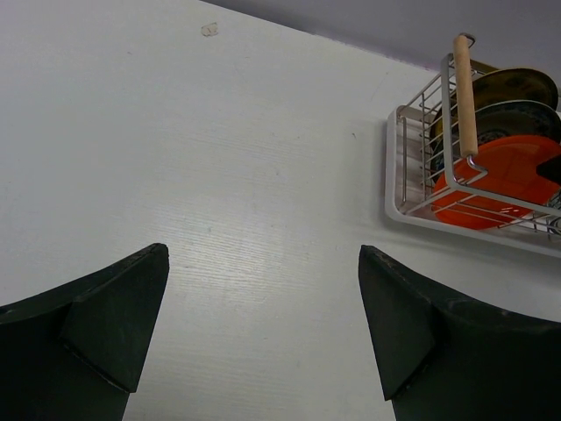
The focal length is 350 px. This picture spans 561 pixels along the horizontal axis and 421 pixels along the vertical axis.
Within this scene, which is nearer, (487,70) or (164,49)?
(487,70)

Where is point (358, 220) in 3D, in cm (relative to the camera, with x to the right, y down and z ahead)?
(11.6, 0.9, 47.4)

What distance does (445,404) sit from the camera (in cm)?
7.6

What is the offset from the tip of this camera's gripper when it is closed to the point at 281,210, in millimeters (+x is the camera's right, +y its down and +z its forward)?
(16, -21, 302)

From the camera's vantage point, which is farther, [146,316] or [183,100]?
[183,100]

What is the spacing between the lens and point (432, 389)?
7.9 centimetres

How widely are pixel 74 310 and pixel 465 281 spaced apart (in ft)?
1.71

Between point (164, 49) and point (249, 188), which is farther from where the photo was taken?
point (164, 49)

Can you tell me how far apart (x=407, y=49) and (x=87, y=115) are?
1.660ft

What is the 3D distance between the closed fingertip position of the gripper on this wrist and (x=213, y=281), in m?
0.27

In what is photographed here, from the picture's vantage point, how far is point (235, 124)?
0.47 m

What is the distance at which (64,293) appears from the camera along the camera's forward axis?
0.09m

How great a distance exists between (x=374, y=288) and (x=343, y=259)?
33.4cm

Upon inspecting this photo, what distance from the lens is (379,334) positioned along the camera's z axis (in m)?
0.12

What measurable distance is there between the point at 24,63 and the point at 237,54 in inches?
10.94

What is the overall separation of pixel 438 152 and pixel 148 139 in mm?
362

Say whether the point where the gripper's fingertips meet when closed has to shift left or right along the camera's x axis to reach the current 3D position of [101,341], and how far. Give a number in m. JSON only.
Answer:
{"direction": "left", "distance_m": 0.042}

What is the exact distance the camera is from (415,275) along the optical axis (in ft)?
0.34

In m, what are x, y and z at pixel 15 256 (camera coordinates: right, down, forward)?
(-0.276, 0.045, 0.362)

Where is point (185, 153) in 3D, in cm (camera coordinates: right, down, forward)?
(-11.4, -7.9, 44.4)

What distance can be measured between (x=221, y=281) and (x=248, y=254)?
0.05 meters

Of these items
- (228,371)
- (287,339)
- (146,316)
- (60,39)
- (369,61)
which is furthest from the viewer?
(369,61)

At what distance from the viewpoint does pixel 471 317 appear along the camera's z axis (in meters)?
0.07

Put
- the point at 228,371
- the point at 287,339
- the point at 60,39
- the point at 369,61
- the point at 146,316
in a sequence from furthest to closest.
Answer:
the point at 369,61, the point at 60,39, the point at 287,339, the point at 228,371, the point at 146,316

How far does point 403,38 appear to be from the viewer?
55.5cm

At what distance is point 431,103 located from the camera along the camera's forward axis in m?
0.56

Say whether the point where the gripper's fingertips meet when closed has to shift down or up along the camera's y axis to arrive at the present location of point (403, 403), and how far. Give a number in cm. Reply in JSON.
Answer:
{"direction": "down", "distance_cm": 3.7}
